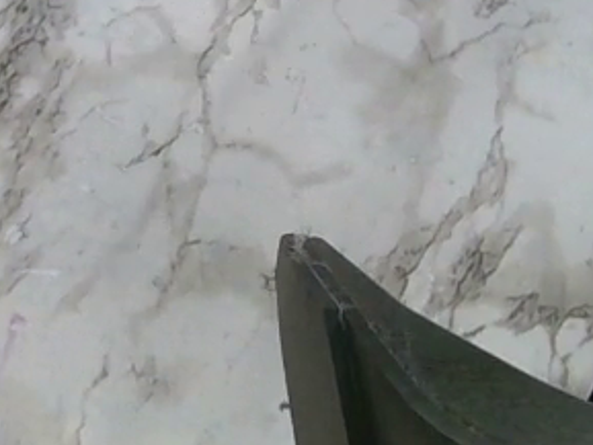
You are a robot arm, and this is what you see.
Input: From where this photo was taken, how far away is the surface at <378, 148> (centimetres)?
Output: 36.8 cm from the camera.
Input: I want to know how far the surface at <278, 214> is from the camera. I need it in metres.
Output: Depth: 0.353 m.
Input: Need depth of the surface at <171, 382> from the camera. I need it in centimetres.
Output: Looks like 33.0 cm.
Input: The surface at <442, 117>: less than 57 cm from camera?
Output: yes
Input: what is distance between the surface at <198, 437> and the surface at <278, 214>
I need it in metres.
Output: Close to 0.090 m.
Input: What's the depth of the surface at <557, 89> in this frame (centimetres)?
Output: Around 39.3 cm.
